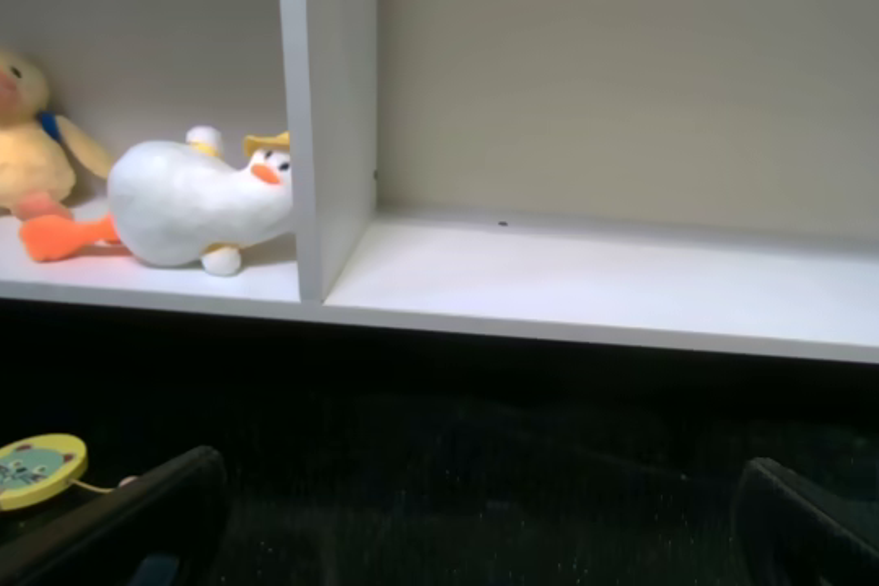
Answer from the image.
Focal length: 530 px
- What is the forward (approach-axis) distance from the jaw tips to the white soft duck (centimetres)? Reply in plain English.
- 24.3 cm more.
- What side-to-side motion aligns the claw with the white soft duck (centimetres)? Reply in plain English.
- Roughly 20.5 cm to the left for the white soft duck.
